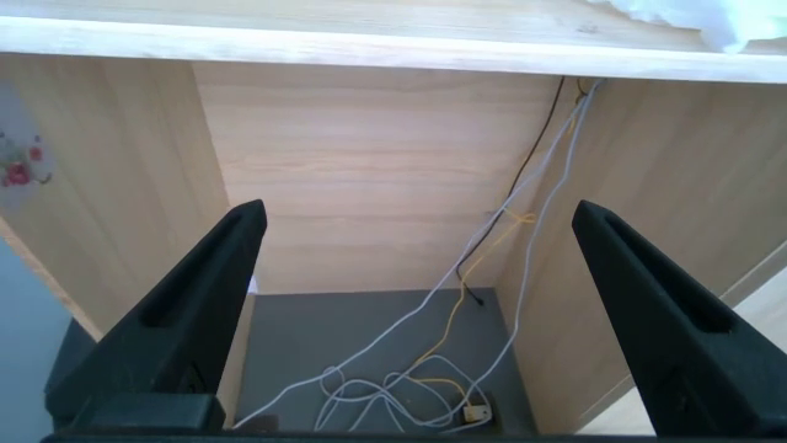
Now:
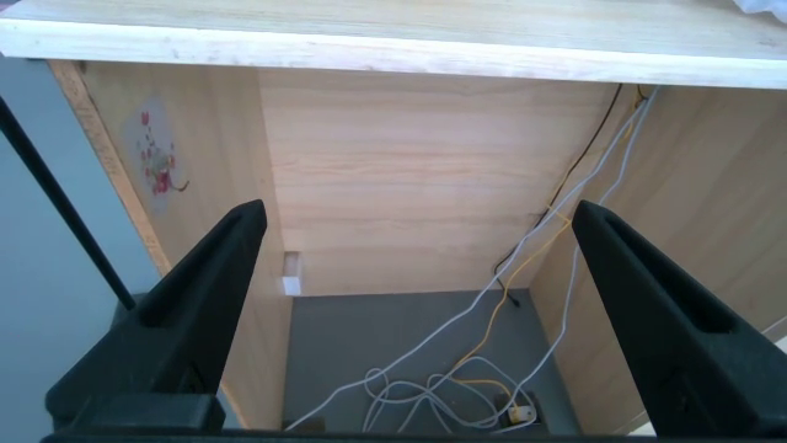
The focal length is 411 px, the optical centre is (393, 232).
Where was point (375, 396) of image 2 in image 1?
[330, 395]
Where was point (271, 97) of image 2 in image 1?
[210, 94]
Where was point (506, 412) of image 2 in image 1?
[460, 411]
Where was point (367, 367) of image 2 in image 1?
[323, 364]
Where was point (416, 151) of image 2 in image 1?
[361, 149]
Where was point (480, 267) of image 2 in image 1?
[439, 266]
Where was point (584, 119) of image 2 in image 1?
[530, 116]
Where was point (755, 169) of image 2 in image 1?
[677, 163]
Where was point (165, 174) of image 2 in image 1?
[20, 166]
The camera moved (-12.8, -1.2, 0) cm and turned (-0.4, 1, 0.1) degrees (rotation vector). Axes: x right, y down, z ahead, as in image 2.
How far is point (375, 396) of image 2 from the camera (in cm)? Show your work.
Same point in image 1: (330, 395)
Lens distortion: small
With the camera's turn undone = (330, 395) rotated by (0.4, -1, -0.1) degrees = (323, 392)
Shift in x = 323 - 375 = -52 px
Pixels from centre = 323 - 393 = -70 px
Depth = (focal length * move right - pixels from centre * move ahead) / shift = (411 * (-12.8) - (-70) * 0) / (-52) = (-5260.8 - 0) / (-52) = -5260.8 / (-52) = 101.2 cm
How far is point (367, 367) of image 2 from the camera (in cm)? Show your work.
Same point in image 1: (323, 364)
Lens distortion: small
With the camera's turn undone = (323, 364) rotated by (0.4, -1, -0.1) degrees = (316, 361)
Shift in x = 316 - 367 = -51 px
Pixels from centre = 316 - 393 = -77 px
Depth = (focal length * move right - pixels from centre * move ahead) / shift = (411 * (-12.8) - (-77) * 0) / (-51) = (-5260.8 - 0) / (-51) = -5260.8 / (-51) = 103.2 cm
